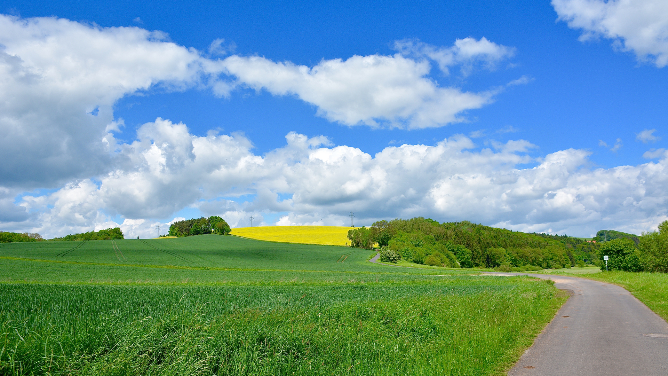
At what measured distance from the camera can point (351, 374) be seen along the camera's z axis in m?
6.68

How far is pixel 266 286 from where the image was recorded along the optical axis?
25.3m

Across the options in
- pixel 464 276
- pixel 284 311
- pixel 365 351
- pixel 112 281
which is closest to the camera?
pixel 365 351

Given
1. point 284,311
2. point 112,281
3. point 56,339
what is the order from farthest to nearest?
point 112,281
point 284,311
point 56,339

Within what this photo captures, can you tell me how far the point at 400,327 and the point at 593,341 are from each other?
587cm

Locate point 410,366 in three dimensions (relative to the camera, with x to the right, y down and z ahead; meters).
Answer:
(1.63, 3.82, 7.08)

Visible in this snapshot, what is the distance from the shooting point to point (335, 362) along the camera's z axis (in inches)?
276

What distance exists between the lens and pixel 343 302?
1230cm

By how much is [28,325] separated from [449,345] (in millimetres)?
9446

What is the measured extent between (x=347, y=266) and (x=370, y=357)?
57.5 meters

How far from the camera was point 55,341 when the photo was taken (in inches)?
210

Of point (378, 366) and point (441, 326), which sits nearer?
point (378, 366)

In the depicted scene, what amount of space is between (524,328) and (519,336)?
1.63m

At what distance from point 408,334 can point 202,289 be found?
44.7 ft

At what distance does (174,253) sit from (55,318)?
218 ft

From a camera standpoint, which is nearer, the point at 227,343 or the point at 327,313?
the point at 227,343

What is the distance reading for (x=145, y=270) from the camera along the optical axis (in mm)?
41219

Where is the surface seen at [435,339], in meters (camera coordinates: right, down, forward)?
(2.87, 4.26, 9.32)

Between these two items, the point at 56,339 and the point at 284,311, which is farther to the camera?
the point at 284,311

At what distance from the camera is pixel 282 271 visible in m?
48.3

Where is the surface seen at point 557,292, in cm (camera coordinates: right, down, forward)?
(1824, 849, 2694)

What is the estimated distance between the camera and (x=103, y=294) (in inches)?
528

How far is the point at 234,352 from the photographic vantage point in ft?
20.4
